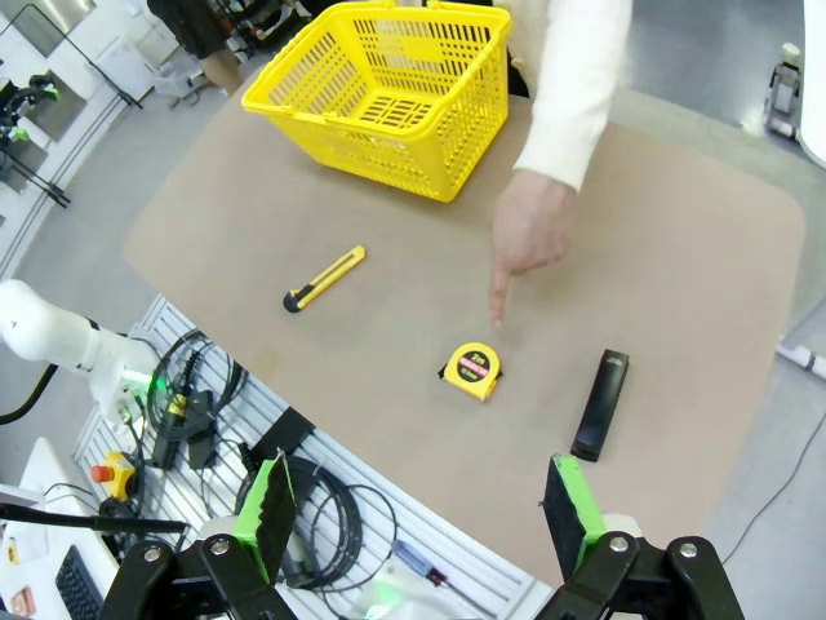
How about the tape measure seen at (x=474, y=371), does it exceed 14 cm across?
Answer:
Nope.
Please tell me the depth of the tape measure seen at (x=474, y=371) as seen from the camera. Give it in centimetres.
Answer:
53.3 cm.
